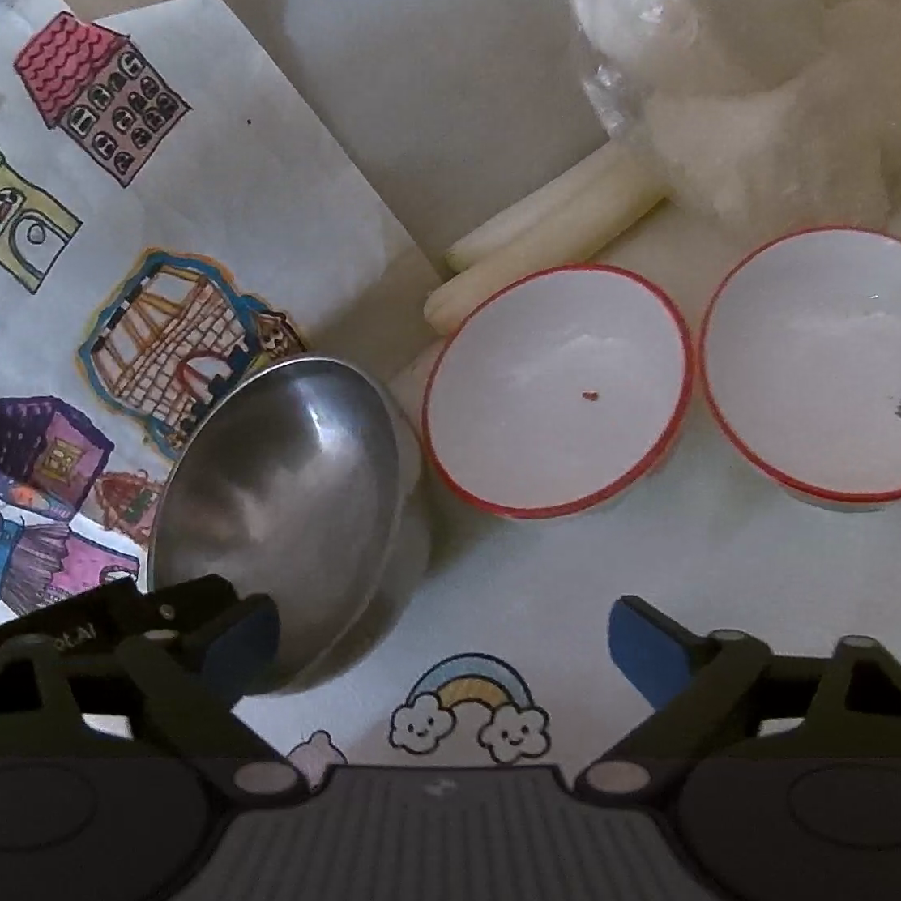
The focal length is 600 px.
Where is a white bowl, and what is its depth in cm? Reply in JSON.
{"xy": [558, 394], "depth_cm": 21.3}
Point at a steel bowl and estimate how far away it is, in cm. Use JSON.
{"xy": [293, 493], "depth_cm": 21.9}
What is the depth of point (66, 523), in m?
0.241
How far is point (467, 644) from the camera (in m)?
0.196
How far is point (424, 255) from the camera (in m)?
0.241
